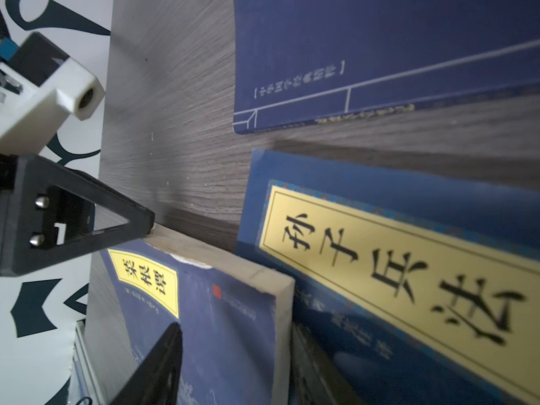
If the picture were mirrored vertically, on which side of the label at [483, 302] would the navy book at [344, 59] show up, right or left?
Left
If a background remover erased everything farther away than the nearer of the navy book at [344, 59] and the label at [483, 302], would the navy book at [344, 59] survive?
No
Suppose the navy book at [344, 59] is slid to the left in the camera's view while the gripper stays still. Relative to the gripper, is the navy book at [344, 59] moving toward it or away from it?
Toward it
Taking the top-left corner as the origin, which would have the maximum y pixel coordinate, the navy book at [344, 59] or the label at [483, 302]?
The label
